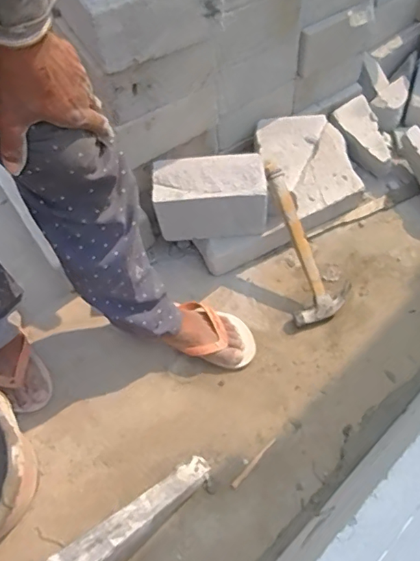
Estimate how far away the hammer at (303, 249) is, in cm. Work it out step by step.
Edge pixels: (271, 163), (304, 327)
True size across the line of sight ~ 32.3 cm
Size in pixels = sqrt((304 - 271)**2 + (327 - 163)**2) = 167 px
Focal length ~ 480 px
Distance from the camera = focal length * true size / size in pixels = 480 * 32.3 / 167 = 92.8 cm
